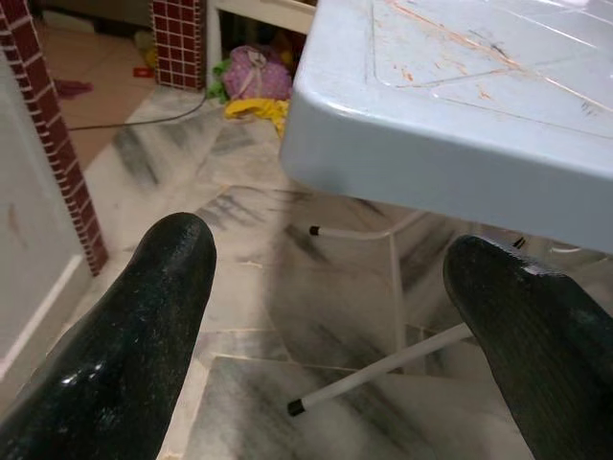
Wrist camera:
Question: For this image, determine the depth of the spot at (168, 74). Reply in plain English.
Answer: The range from the camera to the spot at (168, 74) is 56.3 inches.

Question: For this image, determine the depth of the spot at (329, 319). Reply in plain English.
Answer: The range from the camera to the spot at (329, 319) is 35.8 inches.

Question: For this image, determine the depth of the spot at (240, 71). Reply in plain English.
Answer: The range from the camera to the spot at (240, 71) is 55.7 inches.

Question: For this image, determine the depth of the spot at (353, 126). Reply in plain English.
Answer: The range from the camera to the spot at (353, 126) is 6.4 inches.

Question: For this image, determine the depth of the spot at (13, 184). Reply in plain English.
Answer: The range from the camera to the spot at (13, 184) is 24.2 inches.

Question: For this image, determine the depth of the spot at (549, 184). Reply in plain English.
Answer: The range from the camera to the spot at (549, 184) is 6.7 inches.

